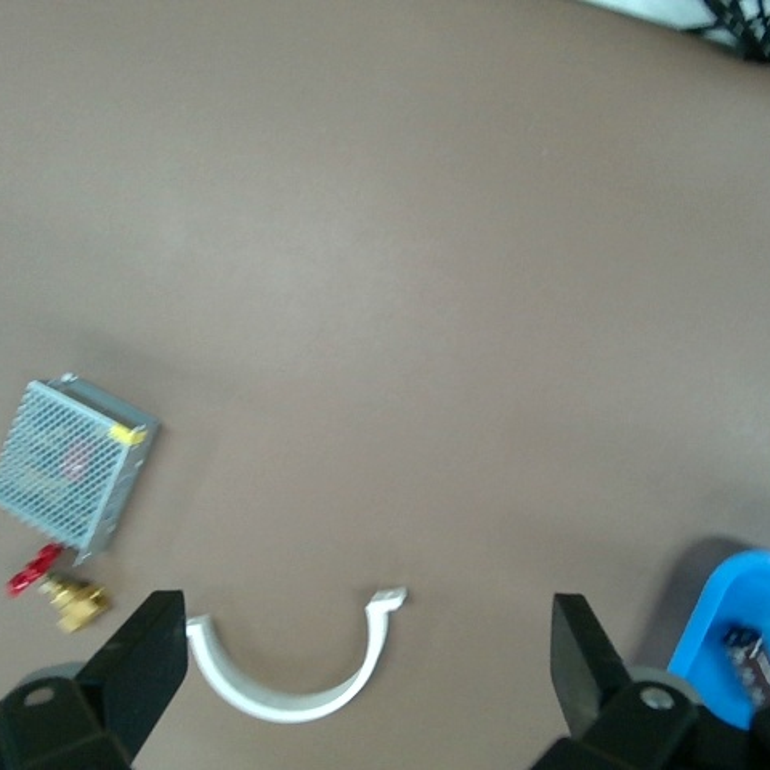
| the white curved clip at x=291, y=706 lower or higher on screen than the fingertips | lower |
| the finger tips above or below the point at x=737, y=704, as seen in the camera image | above |
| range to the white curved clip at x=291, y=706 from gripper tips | 41.4 centimetres |
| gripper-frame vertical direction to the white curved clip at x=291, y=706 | down |
